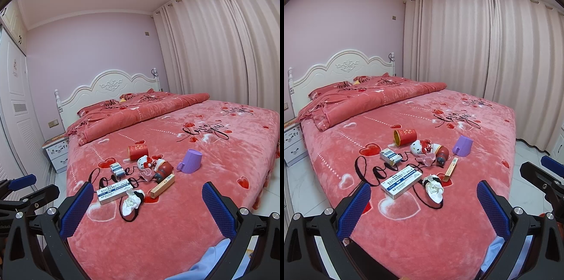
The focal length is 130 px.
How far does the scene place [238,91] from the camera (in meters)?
1.351

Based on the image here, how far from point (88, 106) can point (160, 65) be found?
1.635m

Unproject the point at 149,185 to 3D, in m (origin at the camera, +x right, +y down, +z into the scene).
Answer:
(0.029, 0.145, 0.409)

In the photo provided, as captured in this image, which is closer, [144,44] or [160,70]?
[144,44]

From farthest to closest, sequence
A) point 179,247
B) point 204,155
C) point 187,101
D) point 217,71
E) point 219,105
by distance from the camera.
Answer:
point 217,71
point 187,101
point 219,105
point 204,155
point 179,247

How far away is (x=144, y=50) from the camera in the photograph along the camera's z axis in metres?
2.170

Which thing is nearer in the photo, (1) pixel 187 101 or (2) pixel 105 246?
(2) pixel 105 246

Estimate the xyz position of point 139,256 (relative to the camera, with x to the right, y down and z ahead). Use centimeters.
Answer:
(-0.6, 23.8, 19.5)

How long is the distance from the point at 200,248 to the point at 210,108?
123.3 cm

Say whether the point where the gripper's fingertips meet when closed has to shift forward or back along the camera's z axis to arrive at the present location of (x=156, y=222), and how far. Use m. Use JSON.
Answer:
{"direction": "forward", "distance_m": 0.142}

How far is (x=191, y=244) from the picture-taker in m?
0.204

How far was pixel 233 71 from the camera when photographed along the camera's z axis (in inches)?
51.48

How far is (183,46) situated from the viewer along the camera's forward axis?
1.808 m

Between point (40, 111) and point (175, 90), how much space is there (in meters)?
2.452

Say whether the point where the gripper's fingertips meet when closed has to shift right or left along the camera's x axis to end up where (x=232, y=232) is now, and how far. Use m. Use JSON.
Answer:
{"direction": "right", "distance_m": 0.050}

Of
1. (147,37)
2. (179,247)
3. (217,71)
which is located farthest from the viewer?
(147,37)

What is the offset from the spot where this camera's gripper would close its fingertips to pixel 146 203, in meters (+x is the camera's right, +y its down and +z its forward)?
(0.008, 0.130, 0.209)

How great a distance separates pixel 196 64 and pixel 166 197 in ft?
7.156

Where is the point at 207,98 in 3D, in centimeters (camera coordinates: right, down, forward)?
(88.3, -55.8, 155.6)

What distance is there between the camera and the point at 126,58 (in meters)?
2.071

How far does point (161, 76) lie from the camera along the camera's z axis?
248.8 centimetres

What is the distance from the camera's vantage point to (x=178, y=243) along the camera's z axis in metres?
0.210

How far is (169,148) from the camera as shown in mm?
612

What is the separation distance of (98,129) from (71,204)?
3.151 ft

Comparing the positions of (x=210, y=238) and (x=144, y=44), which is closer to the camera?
(x=210, y=238)

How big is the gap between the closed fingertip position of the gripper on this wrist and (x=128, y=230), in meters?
0.218

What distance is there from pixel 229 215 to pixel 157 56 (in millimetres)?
2886
